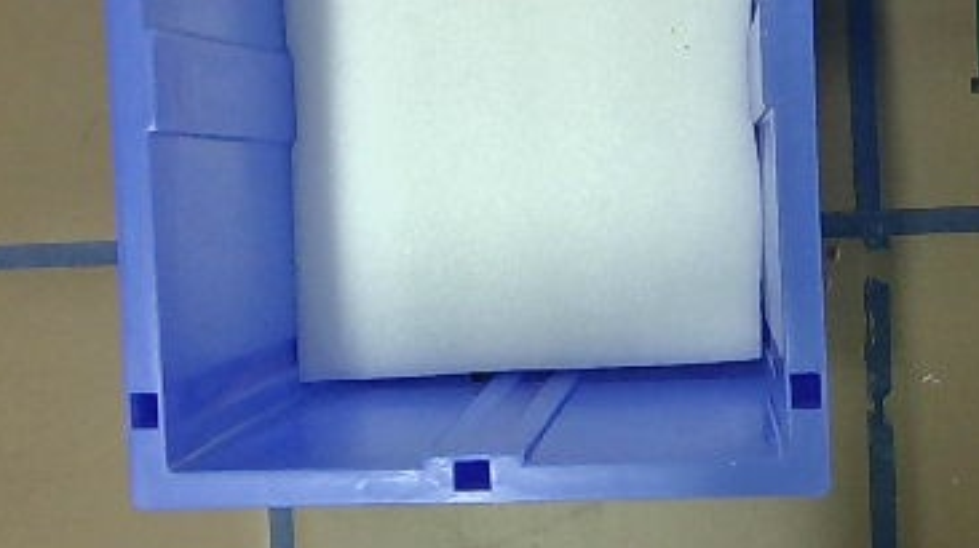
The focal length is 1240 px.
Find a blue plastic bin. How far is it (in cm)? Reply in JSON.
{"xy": [228, 431], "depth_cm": 39.5}
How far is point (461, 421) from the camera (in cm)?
40.2
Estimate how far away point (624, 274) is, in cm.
45.2
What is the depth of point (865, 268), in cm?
47.7
